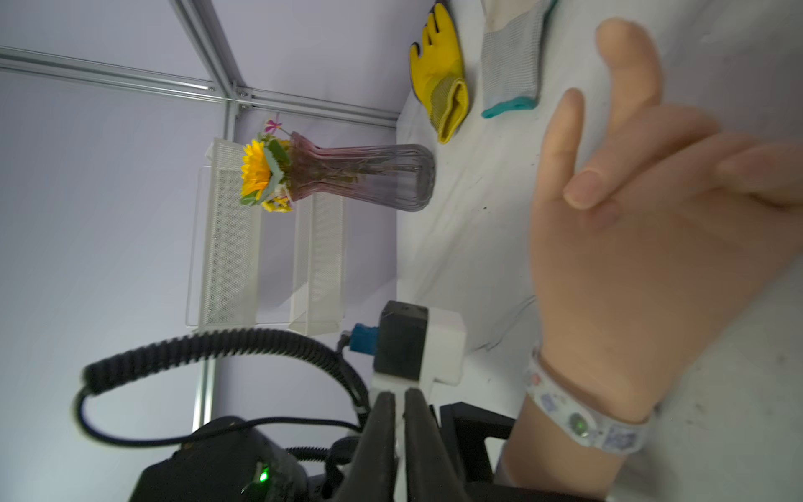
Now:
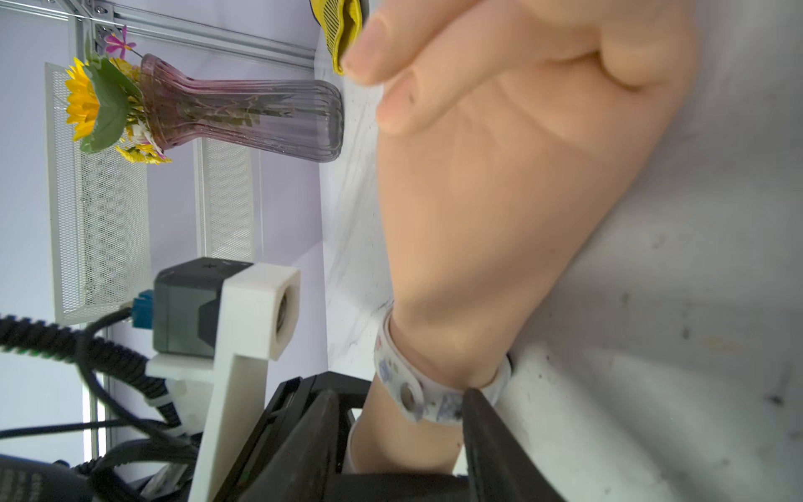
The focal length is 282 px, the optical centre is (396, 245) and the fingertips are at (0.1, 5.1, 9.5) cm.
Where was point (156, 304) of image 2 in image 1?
[380, 336]
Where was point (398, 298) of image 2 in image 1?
[548, 343]
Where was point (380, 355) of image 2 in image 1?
[541, 389]
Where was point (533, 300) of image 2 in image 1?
[688, 357]
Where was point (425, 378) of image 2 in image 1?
[594, 411]
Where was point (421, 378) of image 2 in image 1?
[590, 411]
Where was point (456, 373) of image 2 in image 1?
[616, 410]
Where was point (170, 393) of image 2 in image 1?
[369, 404]
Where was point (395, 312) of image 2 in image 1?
[546, 354]
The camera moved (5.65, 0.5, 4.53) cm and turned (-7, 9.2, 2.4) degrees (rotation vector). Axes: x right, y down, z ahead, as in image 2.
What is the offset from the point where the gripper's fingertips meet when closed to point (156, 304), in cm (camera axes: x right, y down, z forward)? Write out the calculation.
In image 1: (380, 336)
Lens distortion: small
With the camera's turn undone = (380, 336) rotated by (7, -9.2, -2.4) degrees = (338, 302)
Parallax in x = 338 − 156 = 182 px
Pixels from centre = 338 − 396 = -58 px
Depth = (focal length × move right − pixels from centre × move ahead) ÷ parallax = (282 × 5.65 − (-58) × 4.53) ÷ 182 = (1593.3 − (-262.74)) ÷ 182 = 1856.04 ÷ 182 = 10.2 cm
Right of the camera = (x − centre x) × depth ÷ focal length = (156 − 396) × 10.2 ÷ 282 = -8.7 cm
Down from the camera = (y − centre y) × depth ÷ focal length = (304 − 245) × 10.2 ÷ 282 = 2.1 cm
From the fingertips = (right, down, depth) − fingertips = (-8.7, 2.1, 10.2) − (0.1, 5.1, 9.5) = (-8.8, -3.0, 0.7) cm
Between the fingers? no
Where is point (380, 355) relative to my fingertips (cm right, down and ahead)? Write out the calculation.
In image 1: (541, 389)
Lens distortion: small
With the camera's turn undone = (541, 389) rotated by (7, -9.2, -2.4) degrees = (487, 336)
Parallax in x = 487 − 380 = 107 px
Pixels from centre = 487 − 396 = 91 px
Depth = (focal length × move right − pixels from centre × move ahead) ÷ parallax = (282 × 5.65 − 91 × 4.53) ÷ 107 = (1593.3 − 412.23) ÷ 107 = 1181.07 ÷ 107 = 11.0 cm
Right of the camera ≈ -0.6 cm
Down from the camera ≈ 4.0 cm
From the fingertips = (right, down, depth) − fingertips = (-0.6, 4.0, 11.0) − (0.1, 5.1, 9.5) = (-0.7, -1.1, 1.5) cm
Between the fingers? no
